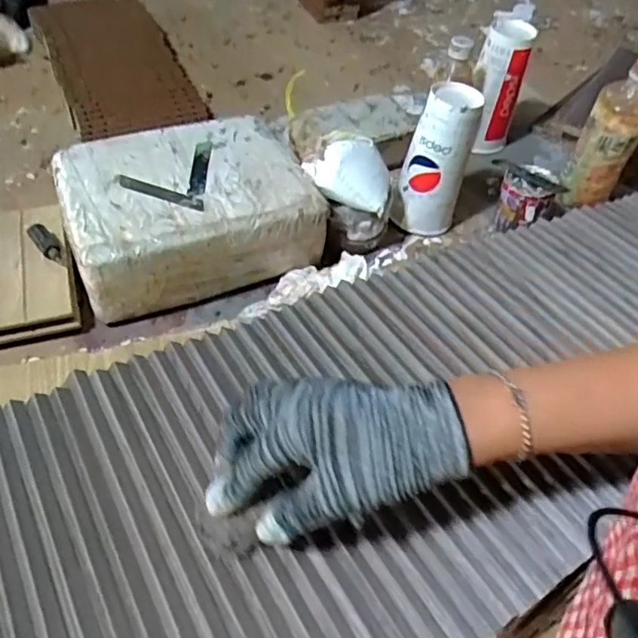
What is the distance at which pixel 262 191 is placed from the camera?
0.646 metres

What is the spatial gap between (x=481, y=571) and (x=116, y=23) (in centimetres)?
97.0

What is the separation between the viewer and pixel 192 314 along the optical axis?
65.1cm

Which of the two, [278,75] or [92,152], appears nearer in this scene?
[92,152]

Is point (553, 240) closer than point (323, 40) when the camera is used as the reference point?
Yes

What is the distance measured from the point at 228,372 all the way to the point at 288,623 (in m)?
0.190

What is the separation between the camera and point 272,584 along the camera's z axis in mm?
356

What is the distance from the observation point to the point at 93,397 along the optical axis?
45.3cm

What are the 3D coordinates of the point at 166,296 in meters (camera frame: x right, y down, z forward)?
(-0.163, -0.024, 0.626)

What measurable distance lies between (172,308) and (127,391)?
20.0cm

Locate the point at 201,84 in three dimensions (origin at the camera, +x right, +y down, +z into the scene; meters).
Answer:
(-0.191, -0.382, 0.957)

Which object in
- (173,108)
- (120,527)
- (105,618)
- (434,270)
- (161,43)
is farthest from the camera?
(161,43)

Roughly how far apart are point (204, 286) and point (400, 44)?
73.6 centimetres

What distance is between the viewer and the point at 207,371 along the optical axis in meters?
0.464

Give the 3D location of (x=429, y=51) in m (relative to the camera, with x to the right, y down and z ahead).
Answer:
(0.208, -0.503, 1.106)

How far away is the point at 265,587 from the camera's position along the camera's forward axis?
35.5 cm

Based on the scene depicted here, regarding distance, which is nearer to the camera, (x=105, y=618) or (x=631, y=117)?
(x=105, y=618)

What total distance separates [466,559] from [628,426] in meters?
0.130

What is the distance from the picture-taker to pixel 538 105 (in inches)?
40.53

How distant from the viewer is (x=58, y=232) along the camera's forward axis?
0.662 meters

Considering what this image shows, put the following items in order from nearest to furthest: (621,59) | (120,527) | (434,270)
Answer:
(120,527) < (434,270) < (621,59)

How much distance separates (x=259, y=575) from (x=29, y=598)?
5.40 inches

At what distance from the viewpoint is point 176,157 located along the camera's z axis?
26.29 inches
